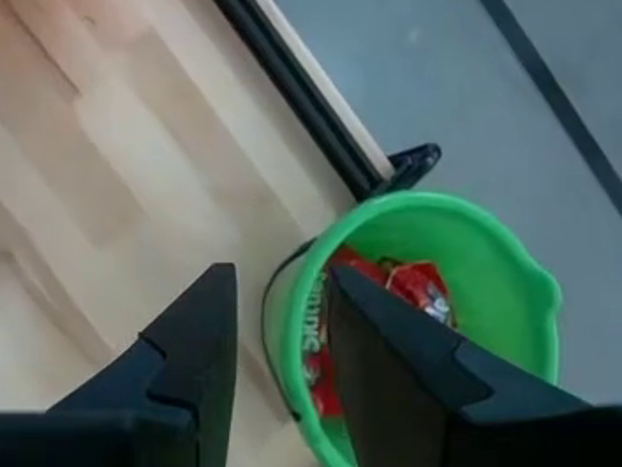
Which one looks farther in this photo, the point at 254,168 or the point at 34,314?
the point at 254,168

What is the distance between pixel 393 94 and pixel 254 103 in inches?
43.22

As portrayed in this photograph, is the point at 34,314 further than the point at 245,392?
No

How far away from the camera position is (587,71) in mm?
1733

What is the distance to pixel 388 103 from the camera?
1465 millimetres

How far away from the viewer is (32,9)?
0.377 meters

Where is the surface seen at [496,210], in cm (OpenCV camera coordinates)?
(47.7, -6.3, 156.1)

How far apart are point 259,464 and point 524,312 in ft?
0.683

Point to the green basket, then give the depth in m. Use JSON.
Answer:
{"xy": [501, 298], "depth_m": 0.372}

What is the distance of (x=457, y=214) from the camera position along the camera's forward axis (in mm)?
339

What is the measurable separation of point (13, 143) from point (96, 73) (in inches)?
3.03

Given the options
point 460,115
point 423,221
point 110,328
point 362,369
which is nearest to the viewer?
point 362,369

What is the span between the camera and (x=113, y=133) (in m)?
0.393

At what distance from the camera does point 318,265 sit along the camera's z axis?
300 millimetres

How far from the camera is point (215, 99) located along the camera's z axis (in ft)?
1.393

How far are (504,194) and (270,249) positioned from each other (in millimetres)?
1269

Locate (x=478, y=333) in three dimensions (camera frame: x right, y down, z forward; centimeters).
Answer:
(10.7, 6.5, 39.3)

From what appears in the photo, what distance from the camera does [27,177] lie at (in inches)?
14.51
